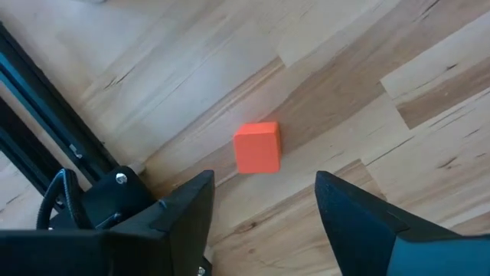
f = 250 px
Distance from the fingertips to the red cube: 2.5 inches.
